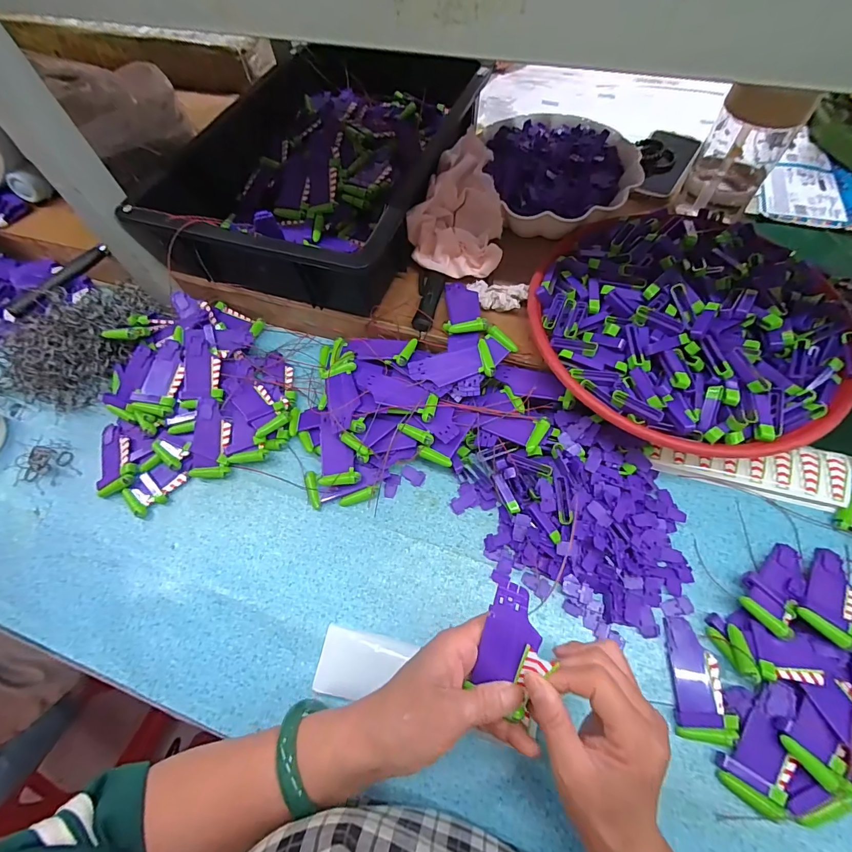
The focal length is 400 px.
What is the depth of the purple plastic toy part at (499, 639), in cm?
27.5
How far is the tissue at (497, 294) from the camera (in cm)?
46.7
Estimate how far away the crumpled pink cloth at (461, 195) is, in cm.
48.7
